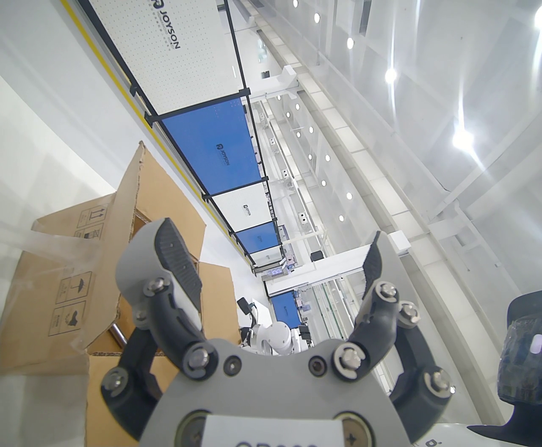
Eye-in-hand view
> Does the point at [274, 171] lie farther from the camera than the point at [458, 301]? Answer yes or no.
Yes
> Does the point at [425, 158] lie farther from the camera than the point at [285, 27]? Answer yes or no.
No
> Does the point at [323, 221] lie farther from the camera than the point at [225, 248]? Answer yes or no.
Yes
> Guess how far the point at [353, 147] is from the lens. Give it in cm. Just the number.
550
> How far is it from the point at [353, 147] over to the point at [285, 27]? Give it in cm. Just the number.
546
